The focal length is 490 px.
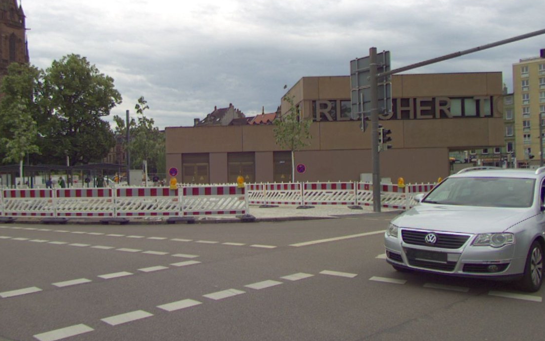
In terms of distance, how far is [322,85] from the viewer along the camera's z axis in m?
33.0

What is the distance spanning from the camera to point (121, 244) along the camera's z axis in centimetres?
976

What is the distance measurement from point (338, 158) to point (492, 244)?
88.3 ft

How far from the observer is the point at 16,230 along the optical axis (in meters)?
12.8

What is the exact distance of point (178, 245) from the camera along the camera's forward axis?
9.73m

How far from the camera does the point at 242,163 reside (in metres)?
32.5

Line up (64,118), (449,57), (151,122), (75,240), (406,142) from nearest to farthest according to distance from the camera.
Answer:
(75,240), (449,57), (151,122), (406,142), (64,118)

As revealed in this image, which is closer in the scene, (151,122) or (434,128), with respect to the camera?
(151,122)

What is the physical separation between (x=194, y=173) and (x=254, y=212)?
14312 millimetres

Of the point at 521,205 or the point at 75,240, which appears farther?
the point at 75,240

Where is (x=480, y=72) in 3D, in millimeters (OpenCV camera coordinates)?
(13086, -6039, 34395)

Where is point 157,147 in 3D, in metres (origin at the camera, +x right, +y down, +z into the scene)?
(-5.95, -1.15, 24.85)

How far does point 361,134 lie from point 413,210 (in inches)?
1037

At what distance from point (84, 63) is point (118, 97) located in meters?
8.68

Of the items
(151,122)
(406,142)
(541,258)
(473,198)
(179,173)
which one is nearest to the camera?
(541,258)

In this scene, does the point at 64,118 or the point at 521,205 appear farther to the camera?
the point at 64,118

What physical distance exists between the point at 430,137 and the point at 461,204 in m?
27.9

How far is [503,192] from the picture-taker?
911cm

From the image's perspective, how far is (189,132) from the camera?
31.8 meters

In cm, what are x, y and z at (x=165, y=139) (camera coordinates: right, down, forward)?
(-569, -156, 2565)

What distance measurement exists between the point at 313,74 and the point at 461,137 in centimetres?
1022

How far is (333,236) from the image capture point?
11.3 metres

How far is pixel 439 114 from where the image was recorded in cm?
3410
